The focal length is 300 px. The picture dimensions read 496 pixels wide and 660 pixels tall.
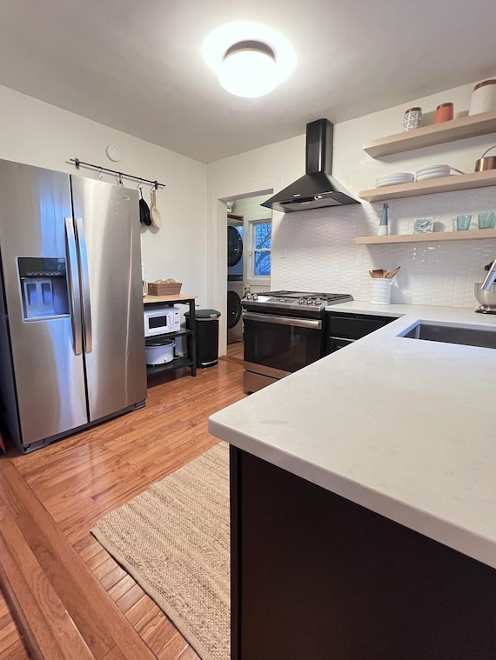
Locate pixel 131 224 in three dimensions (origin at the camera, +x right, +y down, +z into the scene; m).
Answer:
(-0.90, -0.81, 2.25)

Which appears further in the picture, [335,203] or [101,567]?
[335,203]

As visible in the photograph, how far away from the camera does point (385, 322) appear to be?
2.11m

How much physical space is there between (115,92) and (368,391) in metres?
2.75

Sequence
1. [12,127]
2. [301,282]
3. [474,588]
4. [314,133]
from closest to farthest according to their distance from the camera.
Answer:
[474,588] → [12,127] → [314,133] → [301,282]

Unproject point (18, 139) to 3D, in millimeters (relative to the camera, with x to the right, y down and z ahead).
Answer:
(-1794, -1492, 2226)

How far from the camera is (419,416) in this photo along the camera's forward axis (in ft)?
1.96

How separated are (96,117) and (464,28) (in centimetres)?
271

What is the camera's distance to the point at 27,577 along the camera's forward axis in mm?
1173

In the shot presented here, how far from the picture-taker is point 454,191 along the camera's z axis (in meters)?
2.31

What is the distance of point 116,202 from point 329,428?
222cm

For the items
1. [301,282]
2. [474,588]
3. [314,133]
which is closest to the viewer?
[474,588]

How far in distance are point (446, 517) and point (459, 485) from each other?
71 millimetres

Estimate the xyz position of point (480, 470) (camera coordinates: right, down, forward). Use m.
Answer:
(0.32, 0.19, 0.44)

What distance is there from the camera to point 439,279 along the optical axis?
2.46 m

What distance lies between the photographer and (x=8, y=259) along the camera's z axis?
5.56 ft

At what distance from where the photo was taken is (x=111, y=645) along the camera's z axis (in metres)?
0.99

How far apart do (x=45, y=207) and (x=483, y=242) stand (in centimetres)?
300

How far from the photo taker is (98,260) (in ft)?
6.85

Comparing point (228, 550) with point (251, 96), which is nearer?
point (228, 550)

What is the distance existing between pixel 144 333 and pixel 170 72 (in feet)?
6.22

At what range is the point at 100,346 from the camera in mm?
2199

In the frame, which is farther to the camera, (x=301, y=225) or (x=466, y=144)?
(x=301, y=225)
